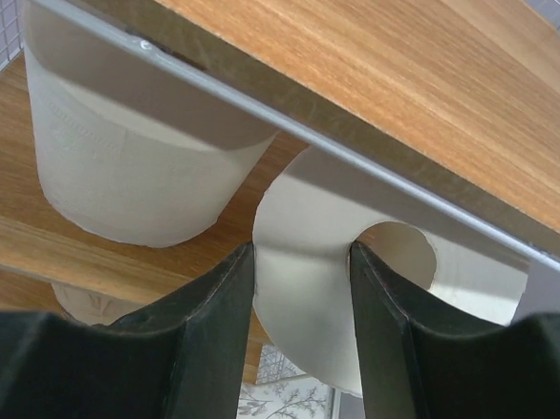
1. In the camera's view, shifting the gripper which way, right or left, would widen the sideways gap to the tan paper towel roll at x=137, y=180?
right
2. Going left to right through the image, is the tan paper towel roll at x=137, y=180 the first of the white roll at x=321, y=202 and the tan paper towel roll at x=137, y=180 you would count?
yes
